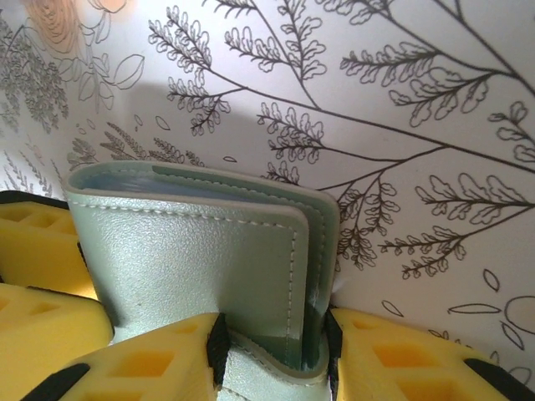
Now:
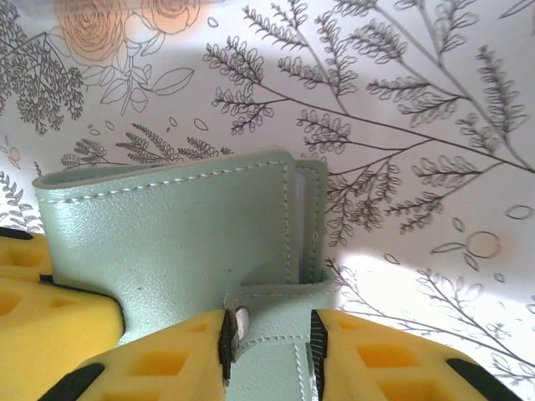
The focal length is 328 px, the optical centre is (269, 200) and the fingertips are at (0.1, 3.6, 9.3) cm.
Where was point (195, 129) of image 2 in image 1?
[158, 128]
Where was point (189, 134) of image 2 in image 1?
[155, 135]
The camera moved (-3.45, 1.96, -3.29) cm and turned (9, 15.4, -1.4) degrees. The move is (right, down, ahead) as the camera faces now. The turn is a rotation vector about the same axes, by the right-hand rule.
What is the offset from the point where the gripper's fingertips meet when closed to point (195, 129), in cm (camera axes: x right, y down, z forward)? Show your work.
Match in image 1: (158, 128)
Lens distortion: small
With the camera's turn undone = (158, 128) rotated by (-9, -15.4, 1.4) degrees = (53, 171)
Disparity in x = 53 - 195 = -142 px
Pixels from centre = 53 - 269 = -216 px
Depth = (focal length * move right - pixels from centre * move ahead) / disparity = (328 * (-3.45) - (-216) * (-3.29)) / (-142) = (-1131.6 - 710.64) / (-142) = -1842.24 / (-142) = 13.0 cm
Right of the camera = (x - centre x) * depth / focal length = (195 - 269) * 13.0 / 328 = -2.9 cm
Down from the camera = (y - centre y) * depth / focal length = (129 - 200) * 13.0 / 328 = -2.8 cm
Offset = (right, down, depth) - fingertips = (-2.9, -2.8, 13.0) - (0.1, 3.6, 9.3) = (-3.0, -6.4, 3.7) cm
Between the fingers? no
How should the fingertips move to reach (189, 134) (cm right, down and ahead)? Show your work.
Match in image 1: (155, 135)
Lens distortion: small
With the camera's turn undone = (155, 135) rotated by (-9, -15.4, 1.4) degrees = (48, 178)
Disparity in x = 48 - 189 = -141 px
Pixels from centre = 48 - 269 = -221 px
Depth = (focal length * move right - pixels from centre * move ahead) / disparity = (328 * (-3.45) - (-221) * (-3.29)) / (-141) = (-1131.6 - 727.09) / (-141) = -1858.69 / (-141) = 13.2 cm
Right of the camera = (x - centre x) * depth / focal length = (189 - 269) * 13.2 / 328 = -3.2 cm
Down from the camera = (y - centre y) * depth / focal length = (134 - 200) * 13.2 / 328 = -2.7 cm
Offset = (right, down, depth) - fingertips = (-3.2, -2.7, 13.2) - (0.1, 3.6, 9.3) = (-3.3, -6.3, 3.9) cm
Between the fingers? no
